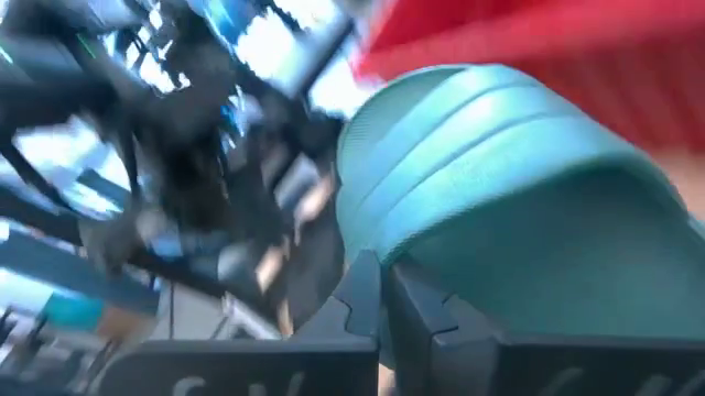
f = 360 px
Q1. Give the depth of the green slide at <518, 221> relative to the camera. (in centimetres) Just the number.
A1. 10.7

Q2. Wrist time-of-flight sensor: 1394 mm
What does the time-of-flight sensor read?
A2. 1394 mm

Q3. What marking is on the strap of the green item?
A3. It has raised bands with grooves running across it.

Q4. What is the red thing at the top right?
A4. Something red and ridged, possibly a plastic bin

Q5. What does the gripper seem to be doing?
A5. Picking up or moving a slide sandal

